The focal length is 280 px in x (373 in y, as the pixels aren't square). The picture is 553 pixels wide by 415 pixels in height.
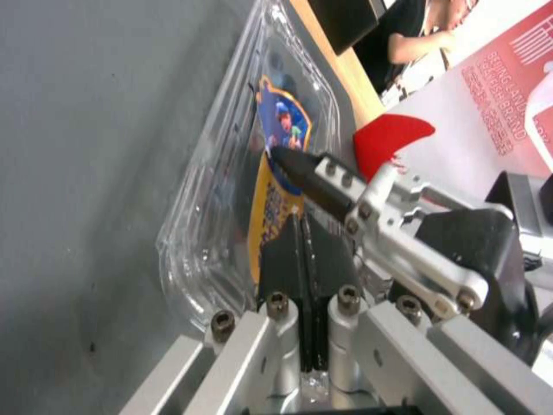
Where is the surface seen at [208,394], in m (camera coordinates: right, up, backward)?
(-0.015, -0.030, -0.063)

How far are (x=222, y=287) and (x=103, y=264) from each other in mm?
59

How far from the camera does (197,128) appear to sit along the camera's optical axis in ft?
0.509

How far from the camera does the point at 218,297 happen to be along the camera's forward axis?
0.140 m

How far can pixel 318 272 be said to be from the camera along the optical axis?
0.100 metres

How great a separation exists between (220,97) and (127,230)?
97 mm

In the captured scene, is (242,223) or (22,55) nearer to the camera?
(22,55)

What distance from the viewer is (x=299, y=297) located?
91 mm

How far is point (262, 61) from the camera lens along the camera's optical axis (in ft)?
0.787

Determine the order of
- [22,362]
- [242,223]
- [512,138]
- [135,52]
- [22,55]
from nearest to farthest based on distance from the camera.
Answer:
[22,362]
[22,55]
[135,52]
[242,223]
[512,138]

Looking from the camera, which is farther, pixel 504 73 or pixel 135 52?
pixel 504 73

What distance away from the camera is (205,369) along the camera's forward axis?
79mm

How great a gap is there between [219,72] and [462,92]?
10.13 inches

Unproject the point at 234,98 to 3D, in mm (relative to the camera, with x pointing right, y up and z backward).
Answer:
(-29, 59, -193)

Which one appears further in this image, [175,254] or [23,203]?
[175,254]

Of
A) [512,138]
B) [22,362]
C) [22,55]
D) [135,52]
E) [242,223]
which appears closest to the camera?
[22,362]

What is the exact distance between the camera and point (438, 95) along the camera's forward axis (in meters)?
0.308

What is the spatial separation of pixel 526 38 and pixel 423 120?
0.341ft

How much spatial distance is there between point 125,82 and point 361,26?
0.443m

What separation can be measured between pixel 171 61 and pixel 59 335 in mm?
115

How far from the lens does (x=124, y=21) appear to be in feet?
0.446

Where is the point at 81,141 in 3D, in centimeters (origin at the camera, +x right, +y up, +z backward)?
(-7.3, 2.0, -10.3)

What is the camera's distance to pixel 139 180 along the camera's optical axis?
0.118m
